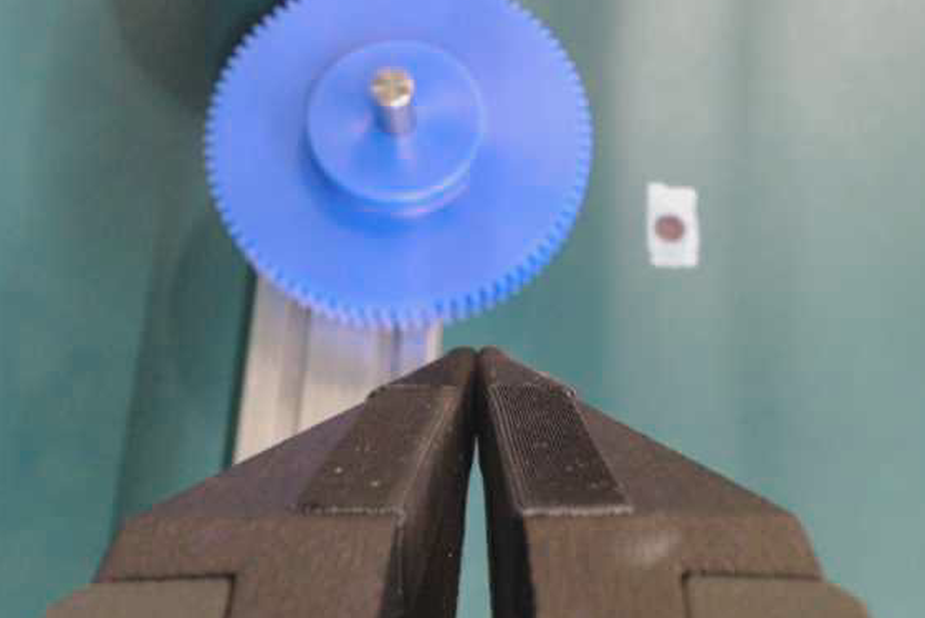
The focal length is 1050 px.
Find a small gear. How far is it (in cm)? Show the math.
Pixel: (399, 130)
Opposite edges: (207, 151), (591, 151)
Apparent span = 591 - 207 = 384 px
Actual span ≈ 12.3 cm
Depth = focal length × actual span / apparent span = 1050 × 12.3 / 384 = 33.6 cm
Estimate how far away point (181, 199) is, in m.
0.390
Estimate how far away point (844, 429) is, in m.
0.365
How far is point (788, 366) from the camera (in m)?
0.372
